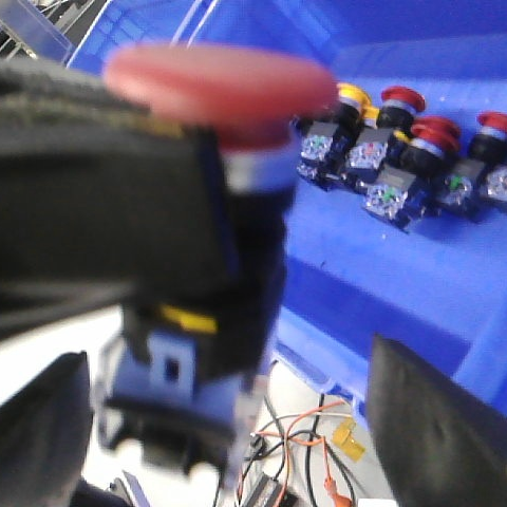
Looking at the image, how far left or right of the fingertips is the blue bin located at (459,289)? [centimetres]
right 17 centimeters
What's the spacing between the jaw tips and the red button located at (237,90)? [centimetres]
7 centimeters
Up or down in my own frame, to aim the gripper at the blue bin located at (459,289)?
down
